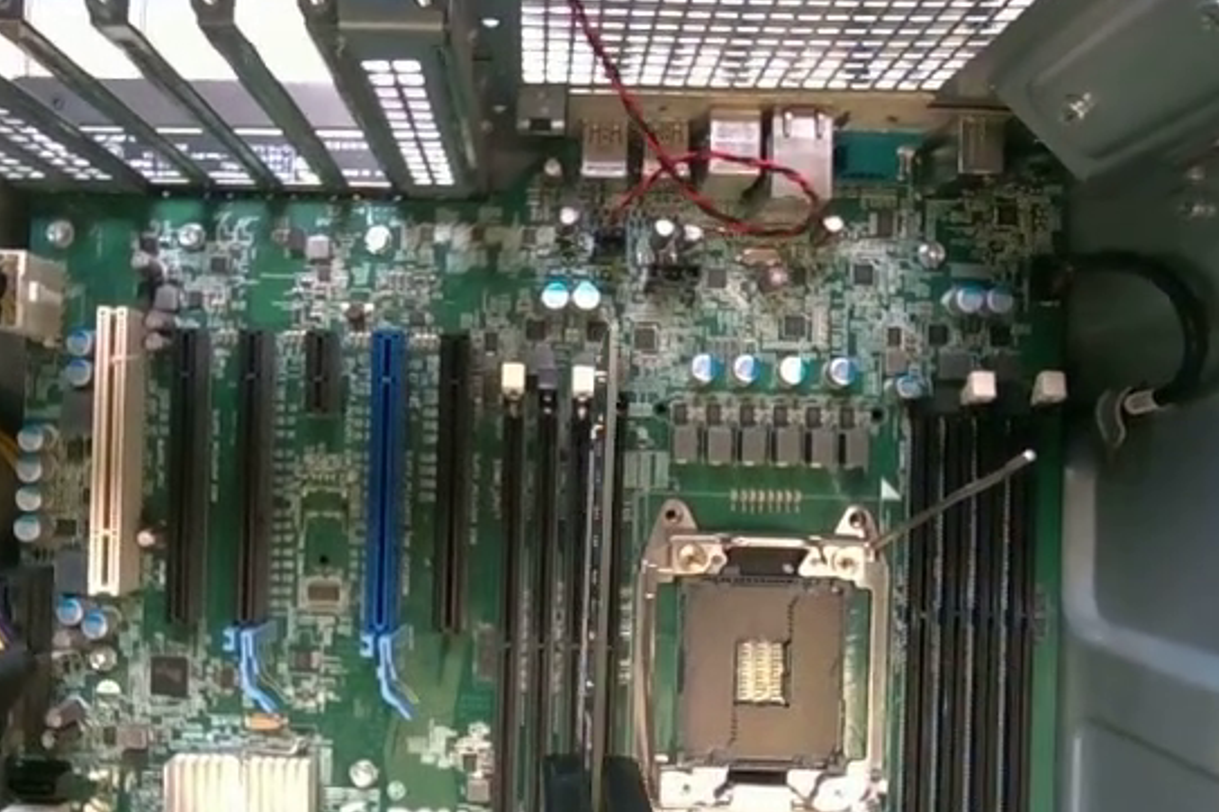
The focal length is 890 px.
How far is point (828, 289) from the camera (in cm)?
27.3
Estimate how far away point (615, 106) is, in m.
0.248
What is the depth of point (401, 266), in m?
0.276
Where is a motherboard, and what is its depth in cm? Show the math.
Pixel: (414, 495)
Opposite edges: (18, 536), (1057, 511)
Size in the image = √((1057 - 18)² + (536 - 511)²) = 1039 px
Real size ≈ 31.7 cm
Depth = focal length · real size / size in the image = 890 · 31.7 / 1039 = 27.2 cm
